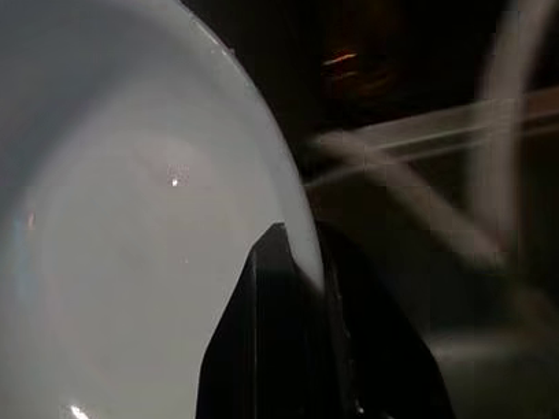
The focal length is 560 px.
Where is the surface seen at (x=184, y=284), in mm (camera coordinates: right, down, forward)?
(-23, 17, 132)

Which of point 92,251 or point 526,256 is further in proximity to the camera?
point 526,256

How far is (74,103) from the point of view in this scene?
0.443 ft

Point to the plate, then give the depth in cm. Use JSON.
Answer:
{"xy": [50, 248], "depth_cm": 15.1}

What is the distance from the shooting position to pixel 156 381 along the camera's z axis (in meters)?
0.138

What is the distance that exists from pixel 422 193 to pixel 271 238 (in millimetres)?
311

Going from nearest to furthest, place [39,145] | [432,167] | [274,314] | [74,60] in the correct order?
[274,314] → [74,60] → [39,145] → [432,167]

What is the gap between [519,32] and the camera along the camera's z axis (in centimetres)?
25.2

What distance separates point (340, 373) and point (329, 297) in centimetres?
1.1

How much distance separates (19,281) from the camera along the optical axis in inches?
6.05

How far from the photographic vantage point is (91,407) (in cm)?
14.6

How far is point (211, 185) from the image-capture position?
0.124m

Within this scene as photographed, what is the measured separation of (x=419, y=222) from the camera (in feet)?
1.280

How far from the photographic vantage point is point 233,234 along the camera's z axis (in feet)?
0.402

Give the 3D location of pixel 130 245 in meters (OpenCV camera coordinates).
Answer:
(-0.037, 0.009, 0.139)

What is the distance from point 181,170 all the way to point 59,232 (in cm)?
4.5

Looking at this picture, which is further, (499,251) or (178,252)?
(499,251)
